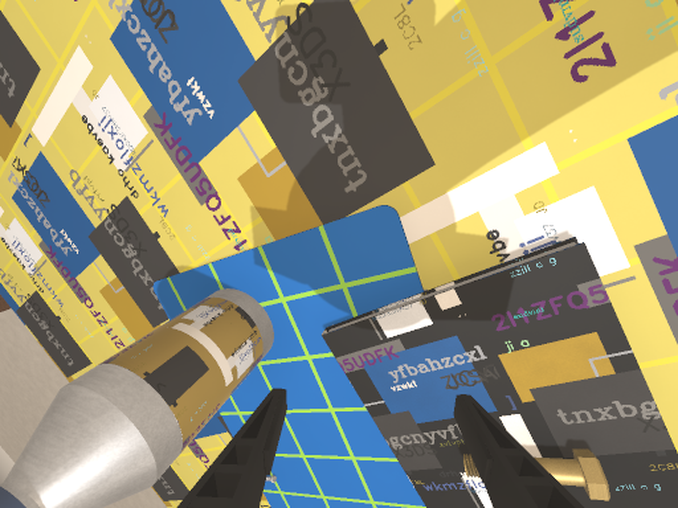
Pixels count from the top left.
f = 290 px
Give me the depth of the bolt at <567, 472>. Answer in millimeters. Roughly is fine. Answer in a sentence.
The distance from the camera to the bolt at <567, 472> is 152 millimeters.
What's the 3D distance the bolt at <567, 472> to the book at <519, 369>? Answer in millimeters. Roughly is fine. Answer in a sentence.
A string stretched from the bolt at <567, 472> to the book at <519, 369> would measure 58 millimeters.
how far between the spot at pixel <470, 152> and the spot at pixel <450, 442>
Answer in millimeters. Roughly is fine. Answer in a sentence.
The segment joining the spot at pixel <470, 152> and the spot at pixel <450, 442> has a length of 178 millimeters.
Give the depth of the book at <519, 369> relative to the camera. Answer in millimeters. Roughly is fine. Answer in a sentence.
The distance from the camera to the book at <519, 369> is 156 millimeters.
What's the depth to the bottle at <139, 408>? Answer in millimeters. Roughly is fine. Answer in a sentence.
The range from the camera to the bottle at <139, 408> is 129 millimeters.
